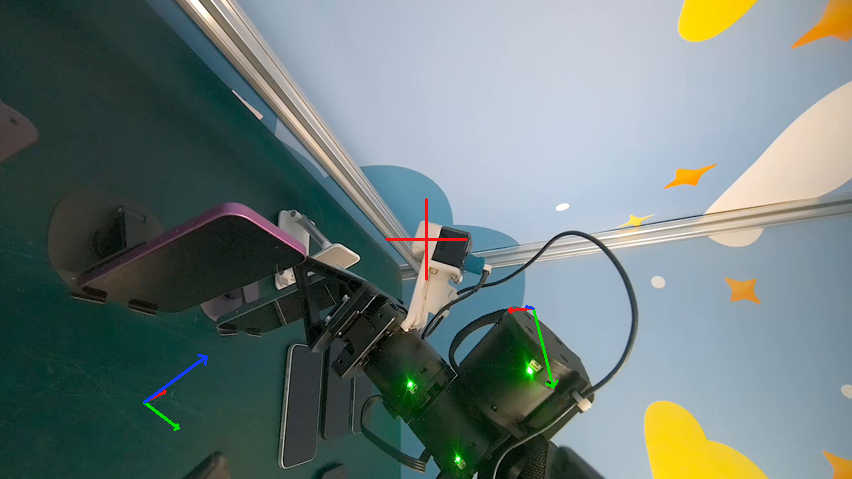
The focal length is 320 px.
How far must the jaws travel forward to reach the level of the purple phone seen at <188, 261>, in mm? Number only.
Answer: 128
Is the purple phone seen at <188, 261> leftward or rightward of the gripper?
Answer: left
